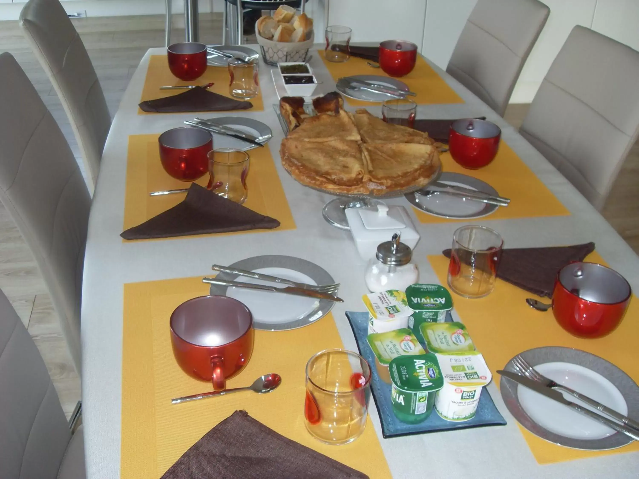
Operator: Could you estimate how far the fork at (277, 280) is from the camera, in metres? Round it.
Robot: 1.40 metres.
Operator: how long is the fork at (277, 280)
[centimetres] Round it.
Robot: 19 centimetres.
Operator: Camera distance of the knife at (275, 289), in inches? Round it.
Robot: 54 inches.
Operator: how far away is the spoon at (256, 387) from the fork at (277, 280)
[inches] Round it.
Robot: 8 inches.
